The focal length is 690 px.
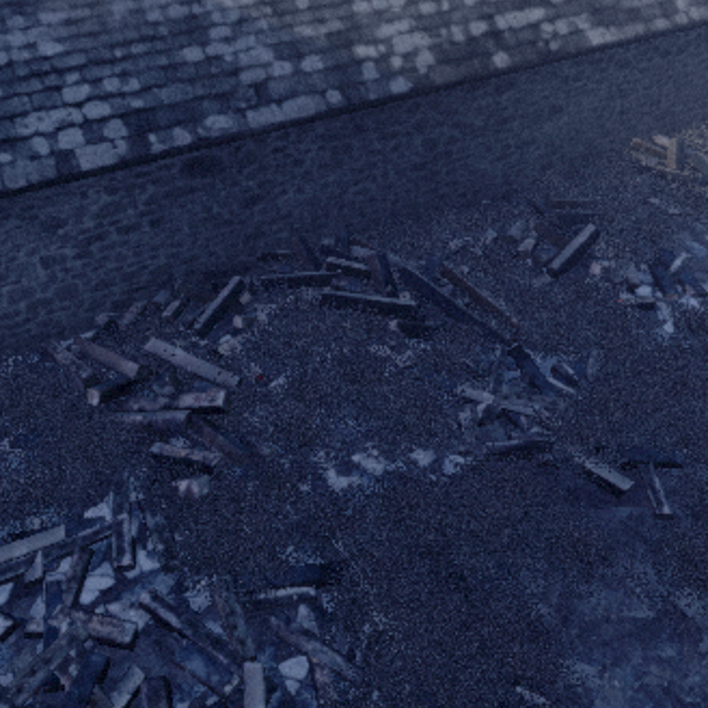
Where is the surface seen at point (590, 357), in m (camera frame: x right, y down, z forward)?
(3.35, 0.00, 10.15)

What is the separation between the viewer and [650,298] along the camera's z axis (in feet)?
37.0

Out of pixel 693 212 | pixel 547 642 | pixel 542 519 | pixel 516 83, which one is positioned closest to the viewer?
pixel 547 642

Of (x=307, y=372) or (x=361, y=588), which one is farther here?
(x=307, y=372)

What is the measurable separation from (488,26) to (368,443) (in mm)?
7438

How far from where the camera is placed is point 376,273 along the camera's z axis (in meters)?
11.0

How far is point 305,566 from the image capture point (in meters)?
7.66

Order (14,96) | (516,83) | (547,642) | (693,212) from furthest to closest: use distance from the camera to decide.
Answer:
1. (693,212)
2. (516,83)
3. (14,96)
4. (547,642)

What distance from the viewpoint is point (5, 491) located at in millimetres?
8213

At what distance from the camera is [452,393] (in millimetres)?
9641

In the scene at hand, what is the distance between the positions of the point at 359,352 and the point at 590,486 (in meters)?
3.39

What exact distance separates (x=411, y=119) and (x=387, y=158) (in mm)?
745

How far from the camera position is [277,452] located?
347 inches

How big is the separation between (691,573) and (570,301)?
444 cm

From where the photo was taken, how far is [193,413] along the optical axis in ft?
29.7

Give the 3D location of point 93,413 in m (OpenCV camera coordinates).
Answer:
(-3.50, 0.76, 9.11)

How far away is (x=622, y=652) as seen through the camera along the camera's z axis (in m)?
7.26

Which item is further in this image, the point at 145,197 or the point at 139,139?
the point at 145,197

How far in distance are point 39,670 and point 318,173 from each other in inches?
306

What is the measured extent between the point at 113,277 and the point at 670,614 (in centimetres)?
835

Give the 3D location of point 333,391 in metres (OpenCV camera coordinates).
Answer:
(-0.31, 0.48, 9.46)

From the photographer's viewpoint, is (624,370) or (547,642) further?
(624,370)

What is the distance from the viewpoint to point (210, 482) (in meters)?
8.18
